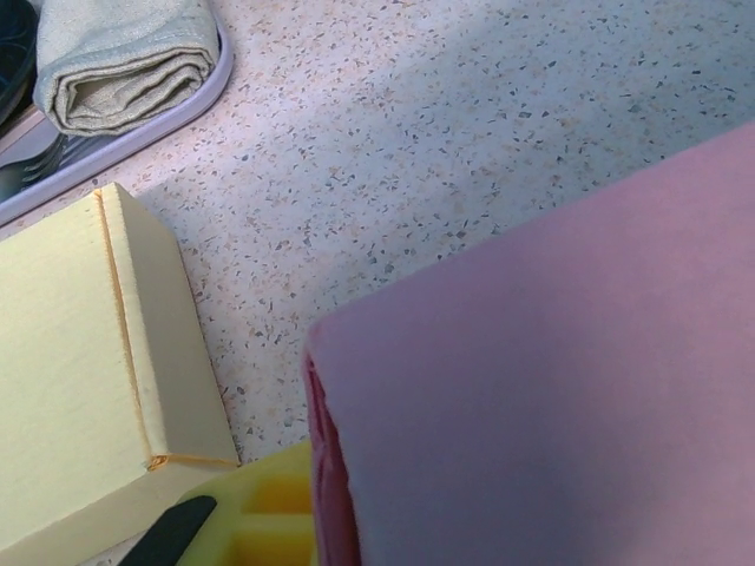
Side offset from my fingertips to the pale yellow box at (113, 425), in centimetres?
Left by 7.3 cm.
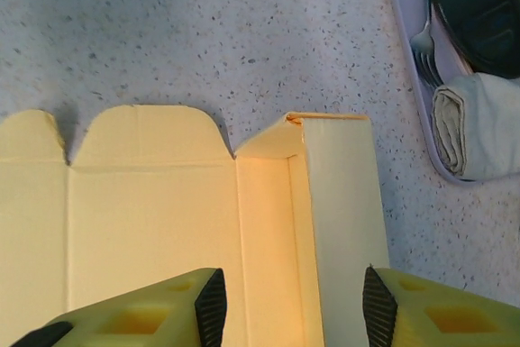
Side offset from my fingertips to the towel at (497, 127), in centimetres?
Right by 17.5 cm.
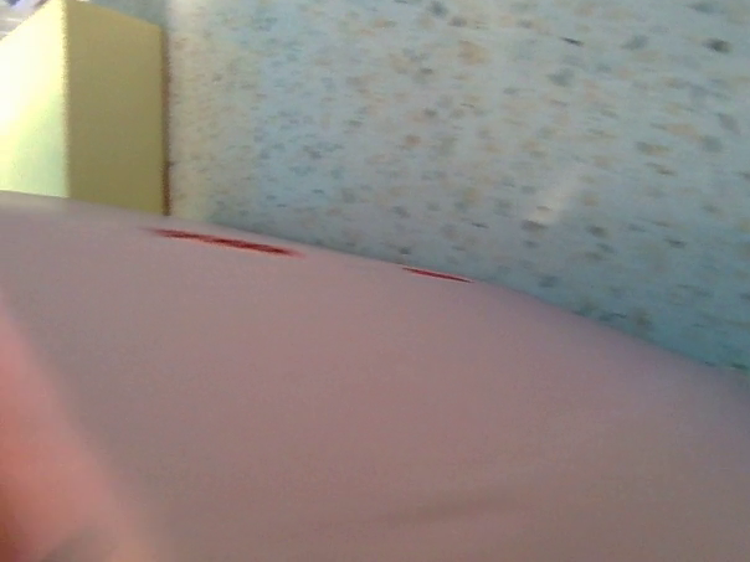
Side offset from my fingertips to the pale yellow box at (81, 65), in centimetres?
Left by 13.1 cm.
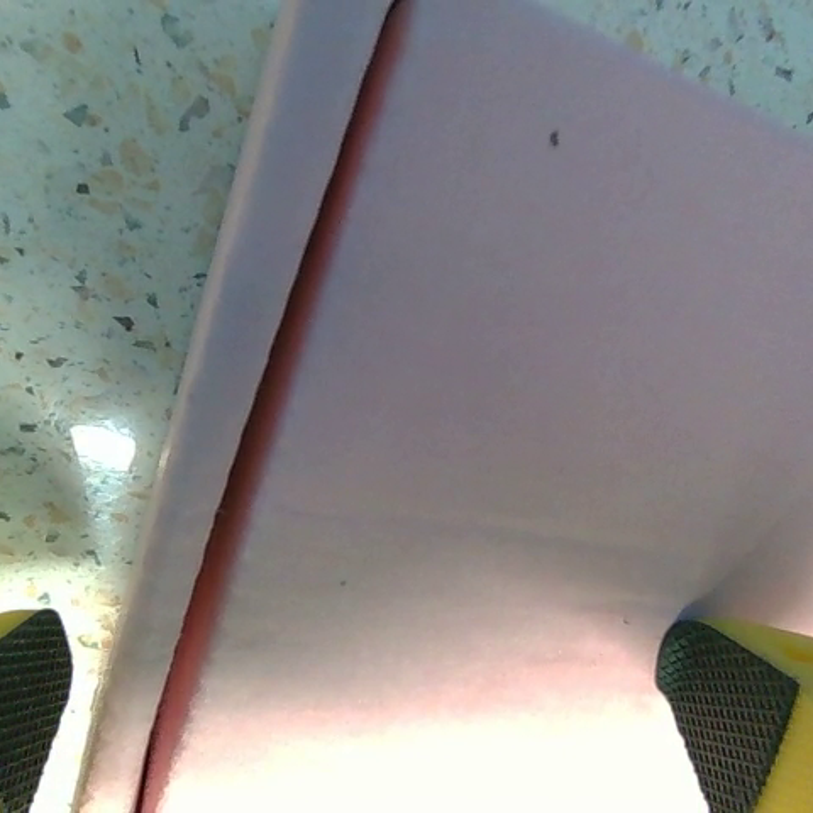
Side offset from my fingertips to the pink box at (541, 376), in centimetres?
Right by 2.5 cm.
